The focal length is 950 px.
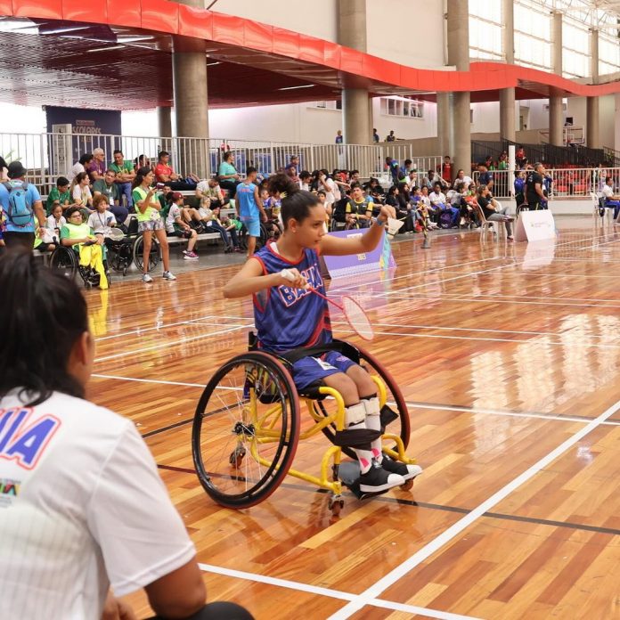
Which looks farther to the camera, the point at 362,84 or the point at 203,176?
the point at 362,84

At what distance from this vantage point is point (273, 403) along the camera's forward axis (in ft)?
13.8

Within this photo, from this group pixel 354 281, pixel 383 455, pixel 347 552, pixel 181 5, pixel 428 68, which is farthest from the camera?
pixel 428 68

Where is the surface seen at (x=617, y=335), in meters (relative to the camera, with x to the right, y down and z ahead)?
(2.68, 0.22, 8.22)

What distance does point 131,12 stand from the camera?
17062mm

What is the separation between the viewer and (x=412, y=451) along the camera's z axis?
490cm

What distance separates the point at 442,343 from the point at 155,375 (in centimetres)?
251

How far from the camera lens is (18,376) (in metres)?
1.59

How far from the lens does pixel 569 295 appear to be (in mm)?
11016

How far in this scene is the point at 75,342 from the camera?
162 cm

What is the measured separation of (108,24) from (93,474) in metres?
16.6

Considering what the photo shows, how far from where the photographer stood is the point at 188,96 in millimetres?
19641

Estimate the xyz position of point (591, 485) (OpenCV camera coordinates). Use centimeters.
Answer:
(127, 79, 426)

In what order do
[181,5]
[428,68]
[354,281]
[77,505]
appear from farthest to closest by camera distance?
[428,68] > [181,5] > [354,281] > [77,505]

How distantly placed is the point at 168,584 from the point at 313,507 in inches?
103

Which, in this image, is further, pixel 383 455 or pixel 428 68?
pixel 428 68

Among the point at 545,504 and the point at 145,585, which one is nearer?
the point at 145,585

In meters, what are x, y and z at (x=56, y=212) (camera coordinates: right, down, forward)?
(-3.56, -1.37, 13.27)

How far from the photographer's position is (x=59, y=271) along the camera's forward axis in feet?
5.44

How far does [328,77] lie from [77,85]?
848 cm

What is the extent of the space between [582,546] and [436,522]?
0.60m

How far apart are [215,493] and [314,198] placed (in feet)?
4.61

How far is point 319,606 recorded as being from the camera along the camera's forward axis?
3.14 meters
